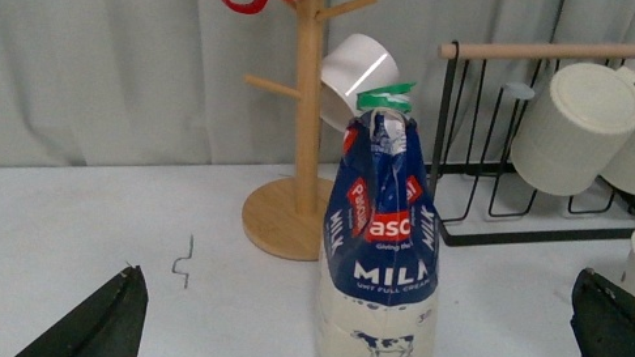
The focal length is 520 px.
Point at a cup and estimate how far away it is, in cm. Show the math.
Pixel: (579, 122)
Edge pixels: (530, 184), (620, 69)
Apparent size = √((620 - 530)² + (184 - 69)²) = 146 px
Real size ≈ 12.2 cm
Depth = focal length × real size / apparent size = 520 × 12.2 / 146 = 43.5 cm
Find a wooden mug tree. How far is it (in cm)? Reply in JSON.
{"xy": [282, 213], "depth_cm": 51.6}
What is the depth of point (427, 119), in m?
0.584
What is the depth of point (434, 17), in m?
0.513
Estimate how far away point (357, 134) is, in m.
0.309
